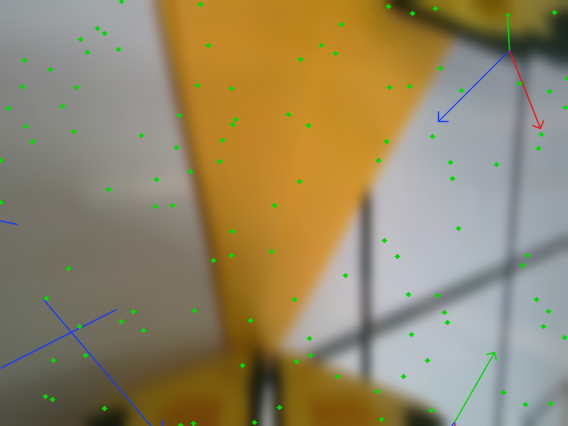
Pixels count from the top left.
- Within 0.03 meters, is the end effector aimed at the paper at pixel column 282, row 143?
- no
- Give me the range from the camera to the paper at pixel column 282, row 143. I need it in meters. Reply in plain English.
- The paper at pixel column 282, row 143 is at a depth of 0.090 meters.
